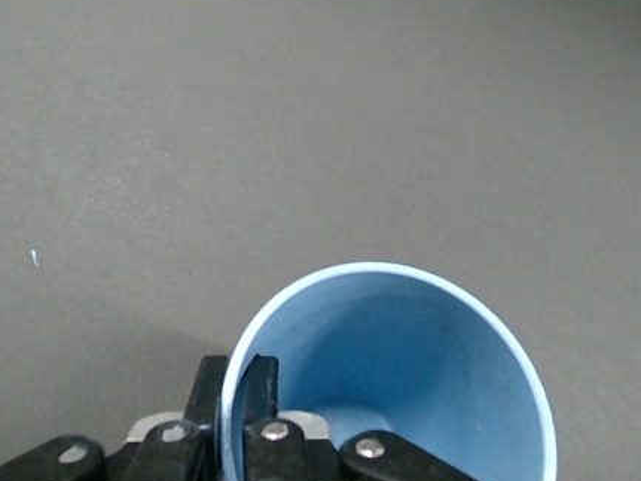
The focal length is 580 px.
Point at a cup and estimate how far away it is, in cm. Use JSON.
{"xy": [382, 347], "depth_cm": 19.1}
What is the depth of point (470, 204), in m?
0.30
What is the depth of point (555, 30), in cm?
33.6
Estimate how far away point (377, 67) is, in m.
0.32
